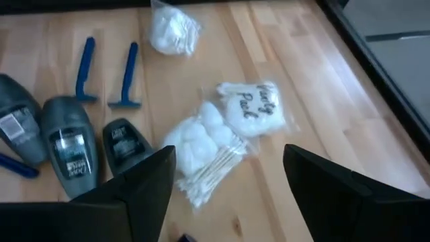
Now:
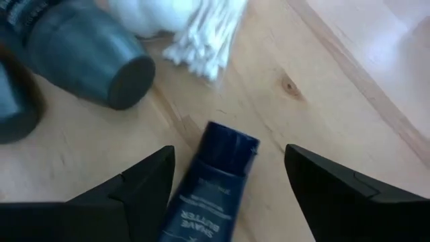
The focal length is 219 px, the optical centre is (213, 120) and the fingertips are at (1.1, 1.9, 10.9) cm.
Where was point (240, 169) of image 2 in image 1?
out of view
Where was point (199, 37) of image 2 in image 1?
[197, 183]
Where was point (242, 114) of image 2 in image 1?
[205, 234]
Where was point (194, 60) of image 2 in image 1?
[190, 193]
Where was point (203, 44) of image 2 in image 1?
[197, 188]
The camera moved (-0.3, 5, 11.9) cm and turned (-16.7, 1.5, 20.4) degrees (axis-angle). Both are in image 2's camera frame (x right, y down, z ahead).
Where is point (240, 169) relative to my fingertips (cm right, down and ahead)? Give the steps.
Same point in image 1: out of view, so can't triangulate
Depth: about 10.1 cm
Right of the camera = (x - centre x) * depth / focal length = (240 - 213) * 10.1 / 219 = 1.2 cm
Down from the camera = (y - centre y) * depth / focal length = (169 - 120) * 10.1 / 219 = 2.3 cm
From the fingertips = (right, down, depth) - fingertips = (1.2, 2.3, 10.1) - (1.1, 1.9, 10.9) = (0.1, 0.4, -0.8) cm
Would closing now pinch that exact spot? yes
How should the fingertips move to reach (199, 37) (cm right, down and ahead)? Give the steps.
Same point in image 1: (197, 183)
Lens distortion: small
Without the rotation = (197, 183) rotated by (16.7, -1.5, -20.4) degrees = (203, 121)
Shift in y = 121 - 37 = 84 px
Pixels from centre = 121 - 120 = 1 px
Depth = (focal length * move down - pixels from centre * move ahead) / shift = (219 * 5 - 1 * 11.9) / 84 = (1095 - 11.9) / 84 = 1083.1 / 84 = 12.9 cm
Right of the camera = (x - centre x) * depth / focal length = (199 - 213) * 12.9 / 219 = -0.8 cm
Down from the camera = (y - centre y) * depth / focal length = (37 - 120) * 12.9 / 219 = -4.9 cm
From the fingertips = (right, down, depth) - fingertips = (-0.8, -4.9, 12.9) - (1.1, 1.9, 10.9) = (-1.9, -6.8, 2.0) cm
Would closing now pinch that exact spot? no
